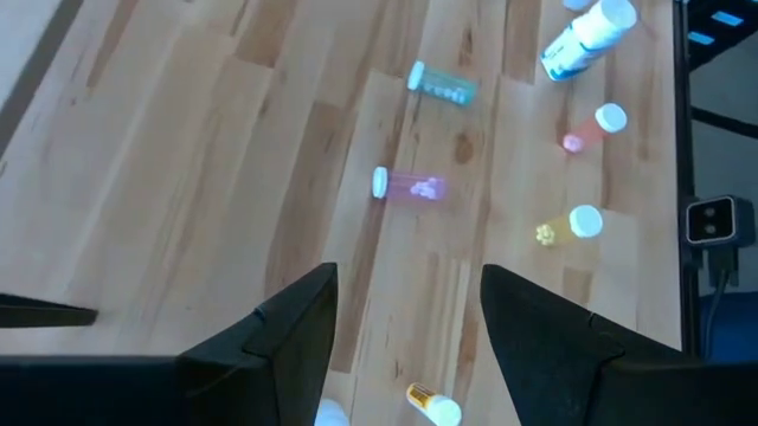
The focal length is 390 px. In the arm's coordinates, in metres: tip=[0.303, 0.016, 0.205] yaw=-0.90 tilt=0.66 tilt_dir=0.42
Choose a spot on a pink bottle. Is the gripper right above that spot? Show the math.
Pink bottle: pixel (606, 123)
Going straight down, the gripper lands at: (344, 314)
Offset right in the image ≈ 0.229 m
Offset up in the image ≈ 0.168 m
Image right, in the arm's axes = (cos(yaw), sin(yaw)) = (cos(-0.90), sin(-0.90)) = (0.622, -0.783)
Image up, in the arm's axes = (-sin(yaw), cos(yaw)) = (0.783, 0.622)
Move = offset right * image right + offset up * image up = 0.229 * (0.622, -0.783) + 0.168 * (0.783, 0.622) = (0.274, -0.075) m
New position = tip + move = (0.303, 0.016) + (0.274, -0.075) = (0.577, -0.059) m
Length of the move = sqrt(0.274^2 + (-0.075)^2) = 0.284 m
Lined up (within 0.02 m)? 0.284 >= 0.02, so no
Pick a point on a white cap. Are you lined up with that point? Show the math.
White cap: pixel (585, 218)
Going straight down, the gripper lands at: (344, 314)
Offset right in the image ≈ 0.192 m
Offset up in the image ≈ 0.076 m
Image right, in the arm's axes = (cos(yaw), sin(yaw)) = (cos(-0.90), sin(-0.90)) = (0.622, -0.783)
Image up, in the arm's axes = (-sin(yaw), cos(yaw)) = (0.783, 0.622)
Move = offset right * image right + offset up * image up = 0.192 * (0.622, -0.783) + 0.076 * (0.783, 0.622) = (0.179, -0.103) m
New position = tip + move = (0.303, 0.016) + (0.179, -0.103) = (0.482, -0.087) m
Length of the move = sqrt(0.179^2 + (-0.103)^2) = 0.207 m
Lined up (within 0.02 m)? 0.207 >= 0.02, so no
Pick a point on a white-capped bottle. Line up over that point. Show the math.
White-capped bottle: pixel (598, 28)
Going straight down, the gripper lands at: (344, 314)
Offset right in the image ≈ 0.226 m
Offset up in the image ≈ 0.260 m
Image right, in the arm's axes = (cos(yaw), sin(yaw)) = (cos(-0.90), sin(-0.90)) = (0.622, -0.783)
Image up, in the arm's axes = (-sin(yaw), cos(yaw)) = (0.783, 0.622)
Move = offset right * image right + offset up * image up = 0.226 * (0.622, -0.783) + 0.260 * (0.783, 0.622) = (0.344, -0.015) m
New position = tip + move = (0.303, 0.016) + (0.344, -0.015) = (0.647, 0.001) m
Length of the move = sqrt(0.344^2 + (-0.015)^2) = 0.344 m
Already lined up (within 0.02 m)? 0.344 >= 0.02, so no
